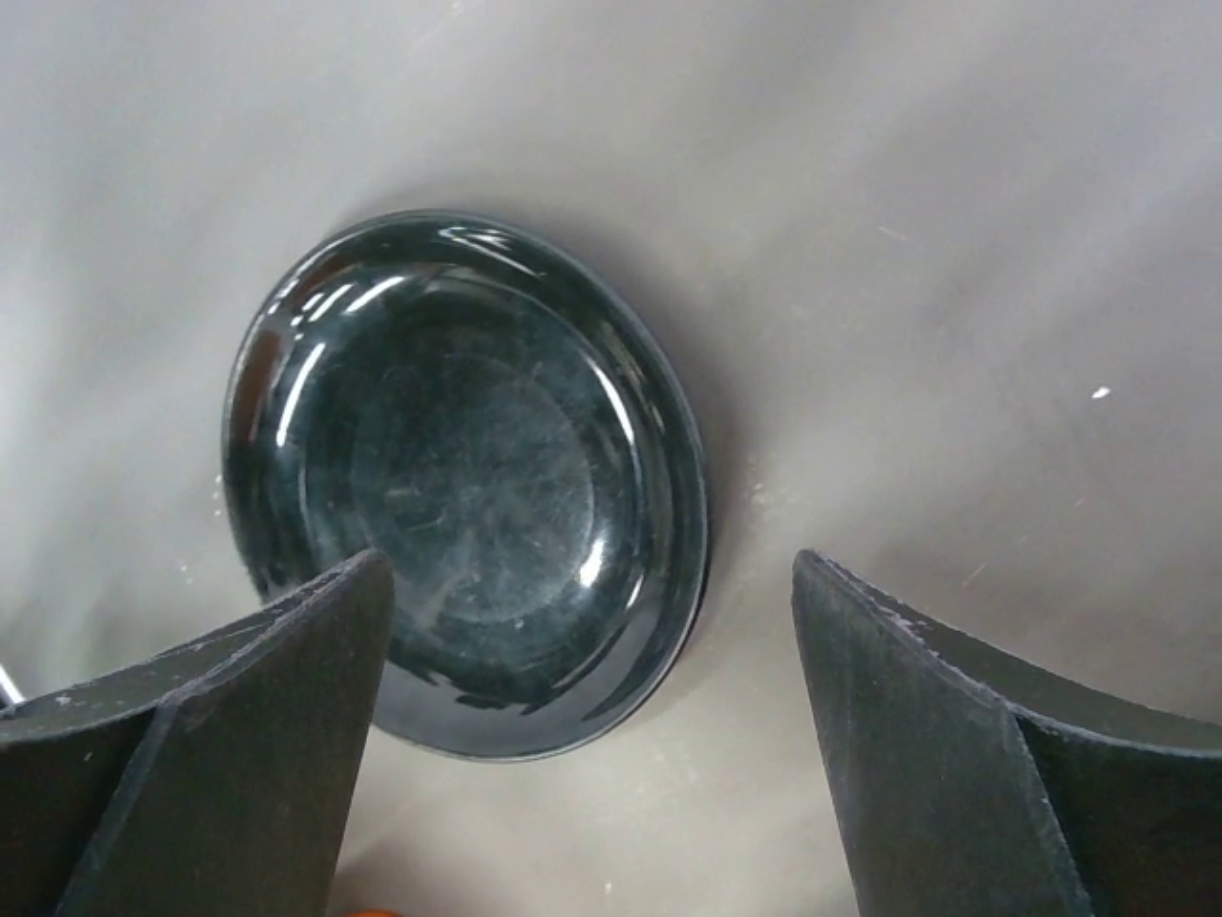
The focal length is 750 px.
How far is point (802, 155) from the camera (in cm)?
16.5
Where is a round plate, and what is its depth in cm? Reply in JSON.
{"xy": [451, 405], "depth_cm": 20.3}
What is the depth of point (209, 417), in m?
0.244
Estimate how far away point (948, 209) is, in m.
0.157
